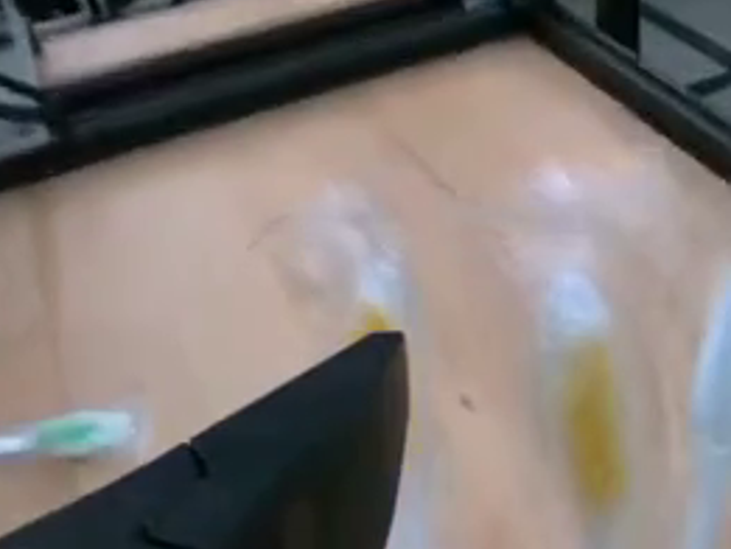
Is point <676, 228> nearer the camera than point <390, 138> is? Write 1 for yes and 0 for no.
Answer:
1
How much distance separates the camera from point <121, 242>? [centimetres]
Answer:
approximately 45.0 centimeters
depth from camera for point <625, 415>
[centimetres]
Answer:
approximately 31.5 centimeters
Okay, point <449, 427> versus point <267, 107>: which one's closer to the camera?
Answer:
point <449, 427>
